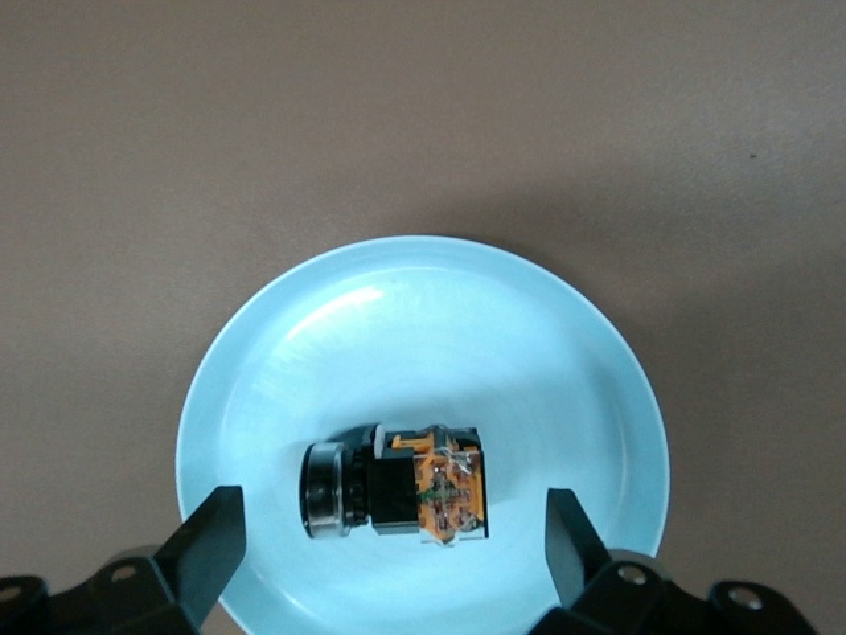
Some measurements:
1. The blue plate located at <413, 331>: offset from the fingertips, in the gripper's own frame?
Right: 0.005 m; up: 0.056 m; forward: 0.038 m
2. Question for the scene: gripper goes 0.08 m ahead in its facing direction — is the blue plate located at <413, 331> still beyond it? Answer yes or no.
No
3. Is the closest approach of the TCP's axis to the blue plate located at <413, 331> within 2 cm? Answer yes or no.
No
